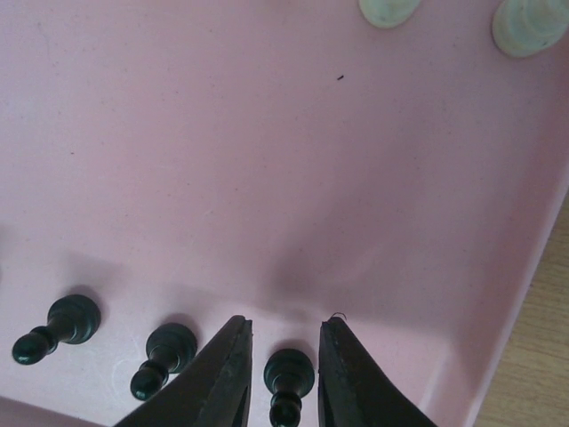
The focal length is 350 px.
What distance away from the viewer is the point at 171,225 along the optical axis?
0.347 ft

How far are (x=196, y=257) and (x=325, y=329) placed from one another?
4.4 centimetres

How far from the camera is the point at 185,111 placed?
0.10 metres

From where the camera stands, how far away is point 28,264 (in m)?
0.11

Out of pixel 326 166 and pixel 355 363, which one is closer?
pixel 355 363

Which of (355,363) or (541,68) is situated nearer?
(355,363)

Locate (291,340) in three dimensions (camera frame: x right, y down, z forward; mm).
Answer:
(2, 40, 108)

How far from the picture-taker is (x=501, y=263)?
0.10 metres

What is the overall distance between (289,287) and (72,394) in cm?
8.4

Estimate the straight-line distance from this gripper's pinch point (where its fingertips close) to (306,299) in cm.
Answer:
1.4

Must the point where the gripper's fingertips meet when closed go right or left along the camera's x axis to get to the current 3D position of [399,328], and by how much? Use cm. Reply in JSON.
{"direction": "right", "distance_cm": 3.4}

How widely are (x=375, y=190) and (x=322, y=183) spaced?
15mm

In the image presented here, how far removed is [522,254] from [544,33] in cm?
5.5

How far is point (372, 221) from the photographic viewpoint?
0.330 feet

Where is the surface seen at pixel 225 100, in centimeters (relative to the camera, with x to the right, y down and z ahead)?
(-1.7, -3.2, 9.9)

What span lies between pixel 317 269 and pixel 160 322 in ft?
0.17

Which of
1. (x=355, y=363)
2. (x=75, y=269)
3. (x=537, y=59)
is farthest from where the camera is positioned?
(x=75, y=269)

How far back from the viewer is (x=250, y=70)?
97 millimetres

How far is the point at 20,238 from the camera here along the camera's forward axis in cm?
11.0

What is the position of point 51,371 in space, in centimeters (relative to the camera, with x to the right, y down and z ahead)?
(-7.9, 5.4, 11.6)

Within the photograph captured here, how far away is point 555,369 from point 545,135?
0.07 m

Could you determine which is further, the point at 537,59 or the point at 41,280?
the point at 41,280

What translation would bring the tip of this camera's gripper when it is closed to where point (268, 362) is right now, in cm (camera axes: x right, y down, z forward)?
(-0.6, 1.3, 1.2)

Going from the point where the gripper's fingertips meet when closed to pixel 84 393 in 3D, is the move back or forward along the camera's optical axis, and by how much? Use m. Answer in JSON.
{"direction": "forward", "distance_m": 0.022}

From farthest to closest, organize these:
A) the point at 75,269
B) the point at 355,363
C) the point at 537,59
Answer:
the point at 75,269 > the point at 537,59 > the point at 355,363

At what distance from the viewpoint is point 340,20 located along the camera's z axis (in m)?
0.09

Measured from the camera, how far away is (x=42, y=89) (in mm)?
102
